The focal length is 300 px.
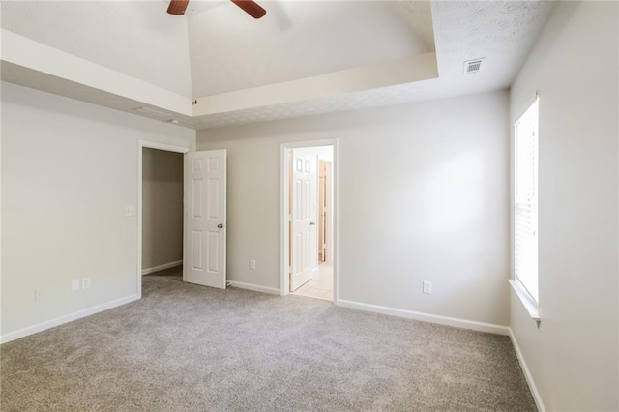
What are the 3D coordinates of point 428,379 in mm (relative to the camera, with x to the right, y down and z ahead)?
(886, 1288, 2209)

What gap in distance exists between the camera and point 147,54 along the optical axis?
301cm

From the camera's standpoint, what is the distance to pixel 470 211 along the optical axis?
3.02m

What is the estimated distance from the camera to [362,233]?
3537 mm

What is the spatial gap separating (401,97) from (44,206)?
12.5ft

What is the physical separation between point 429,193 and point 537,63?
1.48 metres

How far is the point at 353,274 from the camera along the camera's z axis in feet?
11.8

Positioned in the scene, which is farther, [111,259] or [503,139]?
[111,259]

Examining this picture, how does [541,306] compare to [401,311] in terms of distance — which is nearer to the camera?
[541,306]

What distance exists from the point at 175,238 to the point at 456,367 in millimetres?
5105

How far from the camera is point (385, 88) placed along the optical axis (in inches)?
112

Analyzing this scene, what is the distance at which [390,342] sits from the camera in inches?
108

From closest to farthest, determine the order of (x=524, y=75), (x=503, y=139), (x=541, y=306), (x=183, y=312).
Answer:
(x=541, y=306) < (x=524, y=75) < (x=503, y=139) < (x=183, y=312)

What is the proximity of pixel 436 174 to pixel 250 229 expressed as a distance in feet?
8.42

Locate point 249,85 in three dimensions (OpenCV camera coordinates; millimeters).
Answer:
(-702, -1399, 3459)

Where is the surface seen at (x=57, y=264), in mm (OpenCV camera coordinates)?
(-2649, 615, 3129)

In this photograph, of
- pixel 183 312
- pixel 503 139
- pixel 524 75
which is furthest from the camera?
pixel 183 312

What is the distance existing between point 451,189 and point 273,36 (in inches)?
92.1

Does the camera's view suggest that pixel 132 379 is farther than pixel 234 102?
No

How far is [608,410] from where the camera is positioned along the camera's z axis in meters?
1.09

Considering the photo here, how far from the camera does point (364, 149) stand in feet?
11.5

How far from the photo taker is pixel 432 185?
3.17 metres

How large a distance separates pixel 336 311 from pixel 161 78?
3327 millimetres
